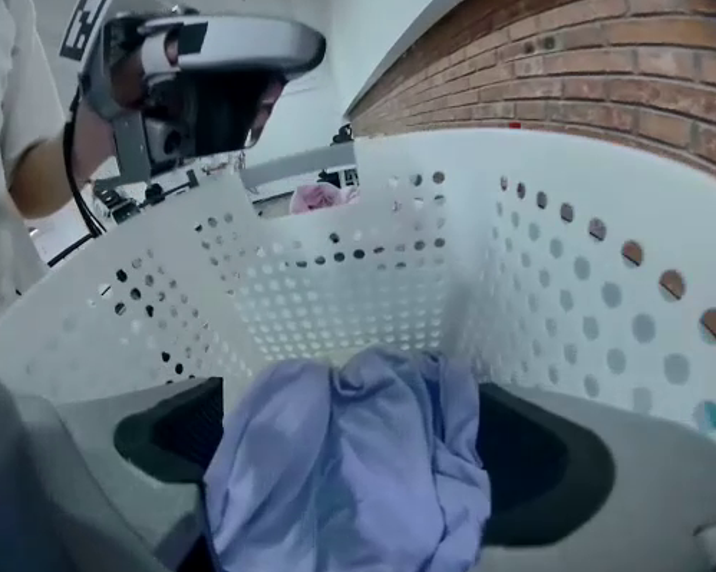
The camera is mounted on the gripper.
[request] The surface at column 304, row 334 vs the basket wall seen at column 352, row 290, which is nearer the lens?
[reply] the basket wall seen at column 352, row 290
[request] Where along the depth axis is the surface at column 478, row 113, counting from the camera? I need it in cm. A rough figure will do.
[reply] roughly 62 cm
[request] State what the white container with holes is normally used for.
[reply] Holding or carrying laundry.
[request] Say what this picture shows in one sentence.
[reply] A gripper holds a bluish-purple cloth in front of a white plastic basket with round holes, while a second hand-held device is visible at the upper left.
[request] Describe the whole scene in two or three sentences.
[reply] A bluish-purple fabric item is held between dark gripper fingers at a perforated white basket. At the upper left, a person's arm is beside a hand-held device with a black-and-white marker. A brick surface runs along the upper right, and a pale wall and a pink item can be seen in the background.
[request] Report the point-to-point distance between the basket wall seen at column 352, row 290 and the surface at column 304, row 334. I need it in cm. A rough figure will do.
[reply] roughly 7 cm
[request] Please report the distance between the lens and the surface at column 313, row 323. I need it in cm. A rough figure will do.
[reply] roughly 19 cm
